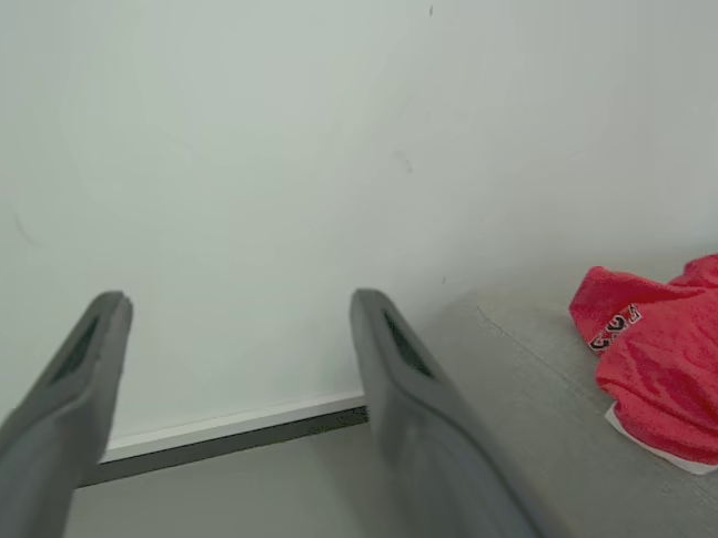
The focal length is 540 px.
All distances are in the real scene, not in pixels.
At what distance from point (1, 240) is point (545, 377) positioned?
53.4 centimetres

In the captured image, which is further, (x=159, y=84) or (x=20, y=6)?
(x=159, y=84)

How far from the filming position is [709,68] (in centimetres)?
90.6

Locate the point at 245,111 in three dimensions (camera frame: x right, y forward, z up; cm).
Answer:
(-11.2, 53.1, 15.8)

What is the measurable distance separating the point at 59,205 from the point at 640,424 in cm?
52.9

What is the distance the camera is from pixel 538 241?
3.006 ft

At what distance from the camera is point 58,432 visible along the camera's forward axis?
70 millimetres

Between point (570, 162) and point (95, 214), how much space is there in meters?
0.665

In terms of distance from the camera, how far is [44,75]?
40.8 cm

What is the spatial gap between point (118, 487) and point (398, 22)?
656 mm

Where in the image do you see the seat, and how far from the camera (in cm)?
(628,506), 49.2 cm

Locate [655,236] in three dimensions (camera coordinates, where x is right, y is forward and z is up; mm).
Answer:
(511, 1090, 58)

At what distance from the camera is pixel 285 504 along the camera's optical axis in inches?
28.68

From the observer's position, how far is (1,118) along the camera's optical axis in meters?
0.402

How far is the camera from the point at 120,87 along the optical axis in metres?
0.449

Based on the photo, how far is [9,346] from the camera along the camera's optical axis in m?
0.503

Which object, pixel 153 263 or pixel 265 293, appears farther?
pixel 265 293

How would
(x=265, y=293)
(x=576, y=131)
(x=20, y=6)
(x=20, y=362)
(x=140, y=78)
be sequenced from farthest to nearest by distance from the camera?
(x=576, y=131), (x=265, y=293), (x=20, y=362), (x=140, y=78), (x=20, y=6)
